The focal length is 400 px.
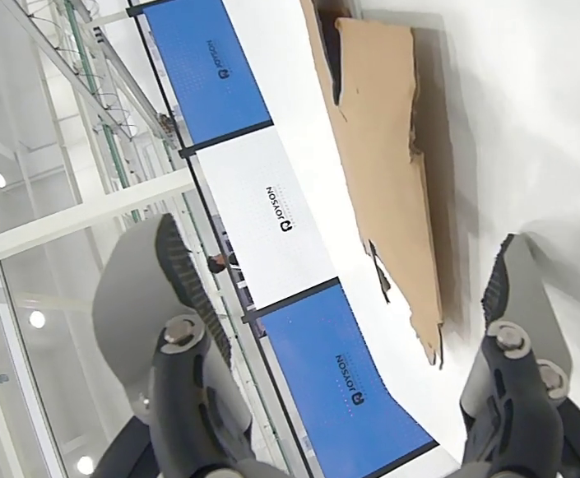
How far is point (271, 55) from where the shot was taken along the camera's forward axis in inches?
16.94

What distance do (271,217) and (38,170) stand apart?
3957 millimetres

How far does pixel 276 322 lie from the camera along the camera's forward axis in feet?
9.422

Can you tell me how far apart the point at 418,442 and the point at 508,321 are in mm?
3031

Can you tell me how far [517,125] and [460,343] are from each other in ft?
0.456

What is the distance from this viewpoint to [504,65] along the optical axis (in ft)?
0.303

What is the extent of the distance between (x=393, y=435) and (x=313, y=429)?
1.861ft

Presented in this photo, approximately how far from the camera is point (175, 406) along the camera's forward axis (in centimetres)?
7.8

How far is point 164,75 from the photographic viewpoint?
11.550 feet

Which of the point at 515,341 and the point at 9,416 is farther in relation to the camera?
the point at 9,416

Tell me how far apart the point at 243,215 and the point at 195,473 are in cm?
303.4

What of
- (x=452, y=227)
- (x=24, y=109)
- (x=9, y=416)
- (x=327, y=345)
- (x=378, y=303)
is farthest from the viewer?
(x=24, y=109)

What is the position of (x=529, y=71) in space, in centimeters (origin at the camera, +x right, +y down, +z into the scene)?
(5.7, -4.1, 8.5)

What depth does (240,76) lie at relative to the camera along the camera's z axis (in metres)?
3.375

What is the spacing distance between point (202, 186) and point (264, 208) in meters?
0.623

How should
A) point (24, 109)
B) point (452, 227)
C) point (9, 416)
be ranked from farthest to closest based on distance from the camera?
1. point (24, 109)
2. point (9, 416)
3. point (452, 227)

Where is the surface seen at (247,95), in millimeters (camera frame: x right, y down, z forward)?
(-344, -1175, 3322)

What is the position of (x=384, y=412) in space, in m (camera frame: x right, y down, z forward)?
(0.657, 1.228, 2.687)

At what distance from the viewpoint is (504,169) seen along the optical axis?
108 mm

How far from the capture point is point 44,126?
5662mm

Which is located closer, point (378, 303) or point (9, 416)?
point (378, 303)

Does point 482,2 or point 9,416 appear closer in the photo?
point 482,2

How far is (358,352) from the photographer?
2.784m
